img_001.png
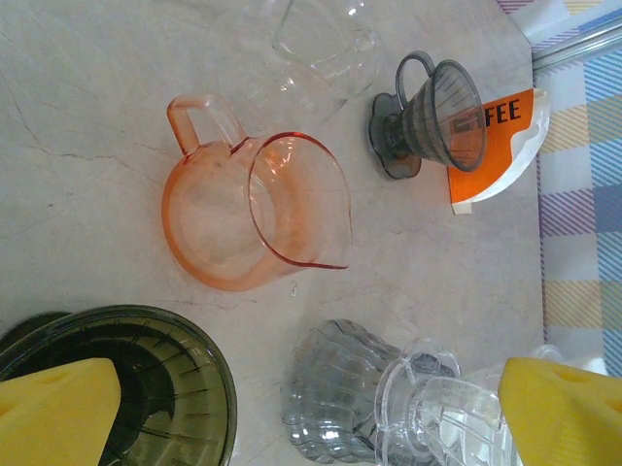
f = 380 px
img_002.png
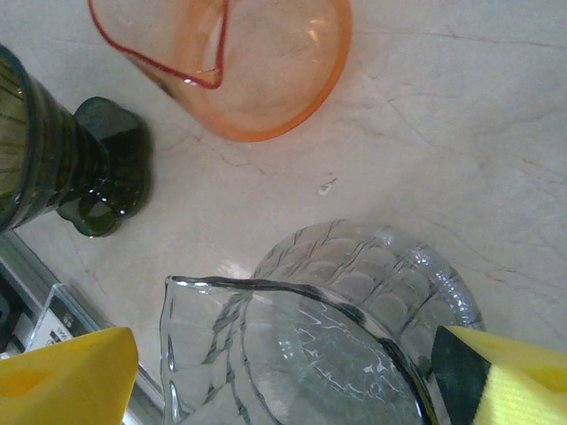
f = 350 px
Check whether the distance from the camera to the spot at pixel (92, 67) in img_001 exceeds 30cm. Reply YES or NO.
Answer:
NO
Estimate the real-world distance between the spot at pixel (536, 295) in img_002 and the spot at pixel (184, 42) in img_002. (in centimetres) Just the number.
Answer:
23.7
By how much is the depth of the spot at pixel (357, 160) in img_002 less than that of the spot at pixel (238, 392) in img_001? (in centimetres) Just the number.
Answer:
9.4
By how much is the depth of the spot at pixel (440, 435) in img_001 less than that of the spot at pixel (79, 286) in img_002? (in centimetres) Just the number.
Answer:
5.2
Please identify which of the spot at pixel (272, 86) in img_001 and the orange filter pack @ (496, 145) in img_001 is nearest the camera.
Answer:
spot at pixel (272, 86) in img_001
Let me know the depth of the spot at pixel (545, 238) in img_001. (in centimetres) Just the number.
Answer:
76.8
